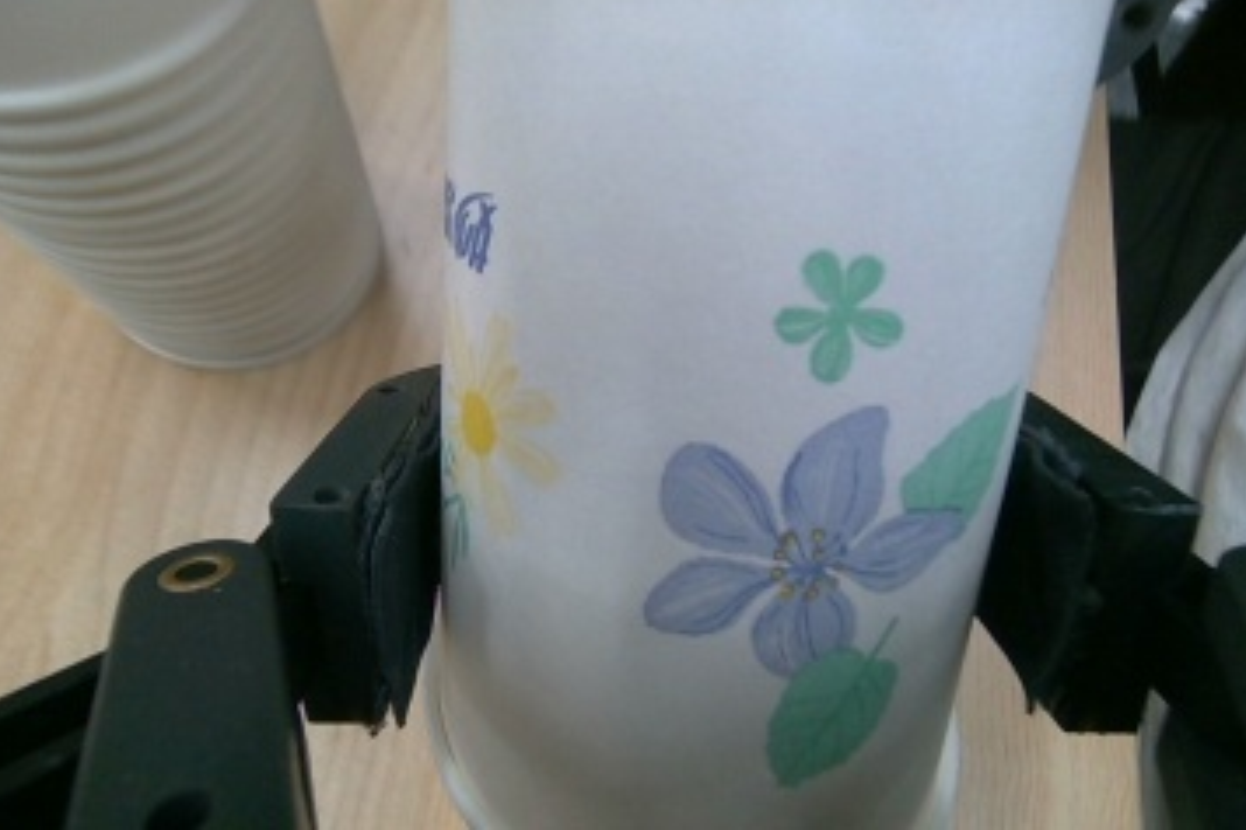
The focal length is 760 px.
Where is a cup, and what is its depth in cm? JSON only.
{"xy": [757, 169], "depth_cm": 5.4}
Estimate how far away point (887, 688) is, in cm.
7.3
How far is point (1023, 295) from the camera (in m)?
0.064
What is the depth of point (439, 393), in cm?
9.5
